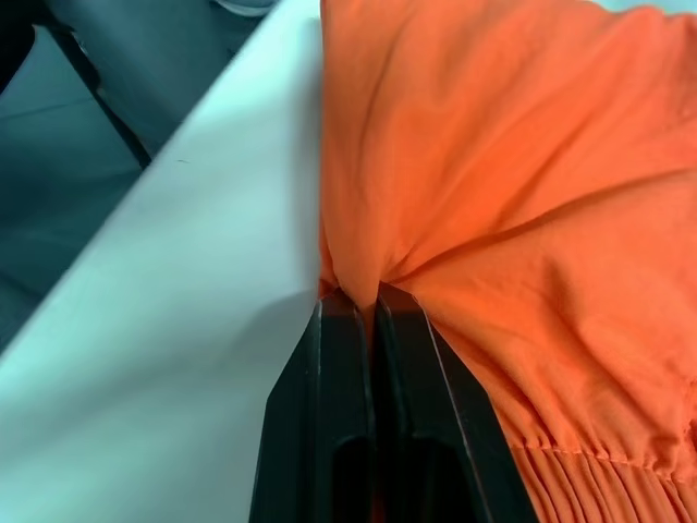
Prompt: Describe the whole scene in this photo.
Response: A black two-fingered gripper reaches in from the bottom and pinches the edge of a bright orange piece of fabric with a gathered section at the lower right. The fabric lies on a smooth, pale white surface. Beyond the surface's edge, the upper left is dark and bluish-grey, with a black strap-like shape.

Prompt: what is distance of point <663, 250> to the camera
Give it in cm. Format: JSON
Response: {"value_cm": 10.9}

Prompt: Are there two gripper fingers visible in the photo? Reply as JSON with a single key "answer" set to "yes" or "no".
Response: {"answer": "yes"}

Prompt: how about point <255, 208>, is it farther than 6 centimetres from the camera
Format: JSON
Response: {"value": true}

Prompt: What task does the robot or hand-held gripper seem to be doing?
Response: Handling fabric, perhaps folding a garment

Prompt: Work out how far the orange cloth at <491, 163> is from the camera's viewpoint. Give it in cm. Format: JSON
Response: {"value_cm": 10.5}

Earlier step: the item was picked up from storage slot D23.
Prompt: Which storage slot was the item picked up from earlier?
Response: Slot D23

Prompt: What's the 3D distance point <255, 208> to the orange cloth at <491, 163>? Give it in cm. Format: JSON
Response: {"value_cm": 6.1}

